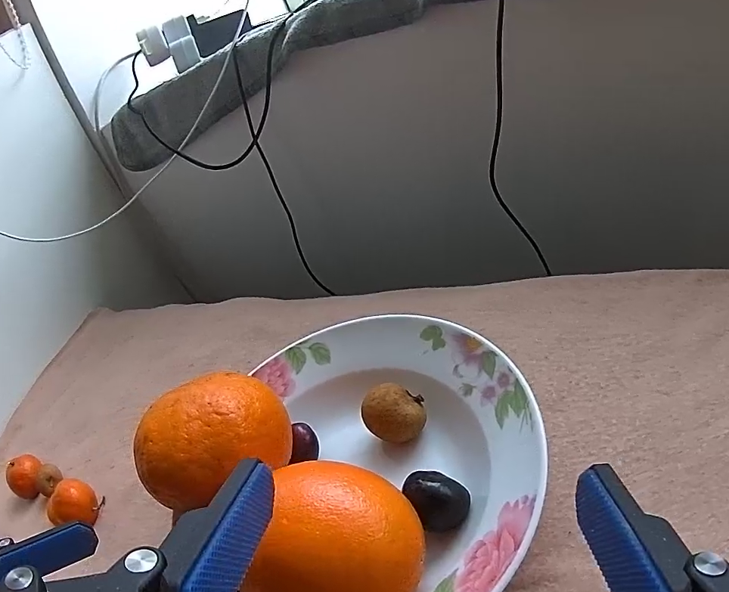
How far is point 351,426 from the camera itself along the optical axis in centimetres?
23.2

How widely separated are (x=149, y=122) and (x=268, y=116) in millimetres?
170

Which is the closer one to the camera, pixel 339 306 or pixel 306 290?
pixel 339 306

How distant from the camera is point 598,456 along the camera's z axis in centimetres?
17.1

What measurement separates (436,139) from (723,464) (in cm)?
31.9

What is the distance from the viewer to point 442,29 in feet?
1.027

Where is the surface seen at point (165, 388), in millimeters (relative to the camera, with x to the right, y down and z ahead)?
(-157, 68, 335)

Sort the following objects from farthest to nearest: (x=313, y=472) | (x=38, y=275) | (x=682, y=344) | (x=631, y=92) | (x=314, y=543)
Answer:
(x=38, y=275), (x=631, y=92), (x=682, y=344), (x=313, y=472), (x=314, y=543)

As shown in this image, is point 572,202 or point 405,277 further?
point 405,277

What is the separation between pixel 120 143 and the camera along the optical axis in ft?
1.646

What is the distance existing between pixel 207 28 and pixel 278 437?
46.4cm

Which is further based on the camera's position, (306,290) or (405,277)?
(306,290)

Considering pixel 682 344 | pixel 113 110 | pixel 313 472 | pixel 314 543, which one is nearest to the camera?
pixel 314 543

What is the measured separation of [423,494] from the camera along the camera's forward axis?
0.546 feet

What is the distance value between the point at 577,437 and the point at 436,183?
0.272 m

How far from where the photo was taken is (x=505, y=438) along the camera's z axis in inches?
6.78

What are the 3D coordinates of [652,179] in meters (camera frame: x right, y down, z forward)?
(0.230, -0.102, 0.321)

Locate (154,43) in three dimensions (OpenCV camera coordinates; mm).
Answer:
(-242, -287, 431)

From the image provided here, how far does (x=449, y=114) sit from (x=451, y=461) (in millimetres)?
276

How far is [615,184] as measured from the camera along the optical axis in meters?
0.337

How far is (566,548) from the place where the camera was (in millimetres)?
147

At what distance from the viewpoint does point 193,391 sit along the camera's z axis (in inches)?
7.03

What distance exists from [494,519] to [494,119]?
0.987 feet
